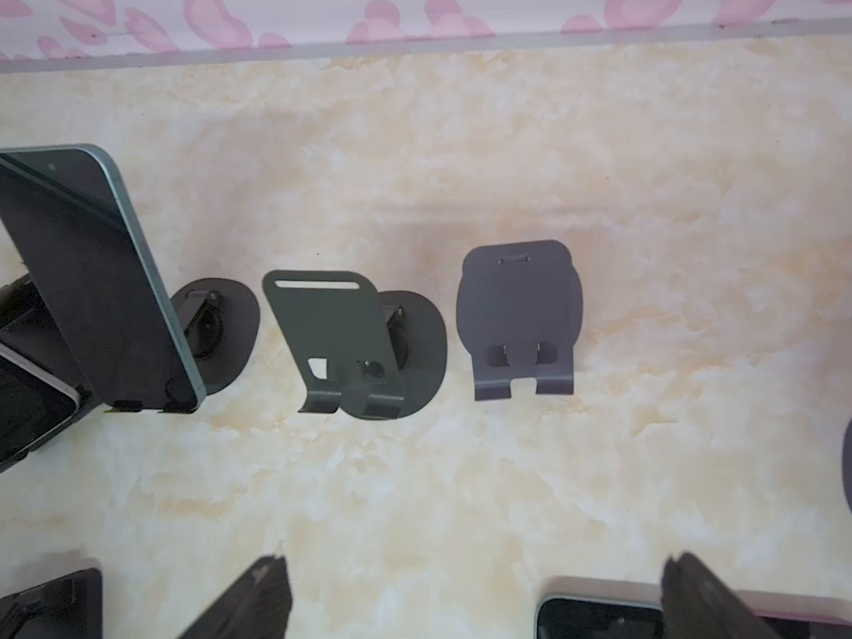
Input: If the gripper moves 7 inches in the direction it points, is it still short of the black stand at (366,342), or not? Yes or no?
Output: No.
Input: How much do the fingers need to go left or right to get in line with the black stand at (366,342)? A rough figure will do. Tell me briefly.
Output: Close to 2 inches to the left.
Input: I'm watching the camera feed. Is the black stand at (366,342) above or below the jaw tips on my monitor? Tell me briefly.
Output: The black stand at (366,342) appears above the jaw tips in the image.
